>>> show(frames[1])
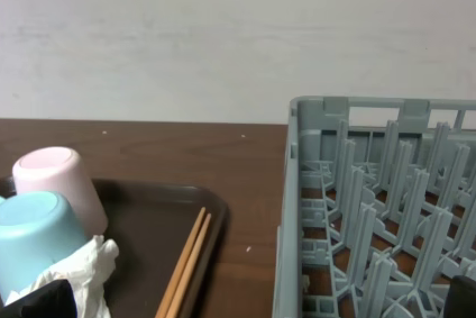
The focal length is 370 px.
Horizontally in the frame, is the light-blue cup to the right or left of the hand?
left

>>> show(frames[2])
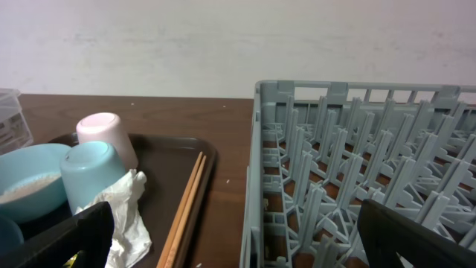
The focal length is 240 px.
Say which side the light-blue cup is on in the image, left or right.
left

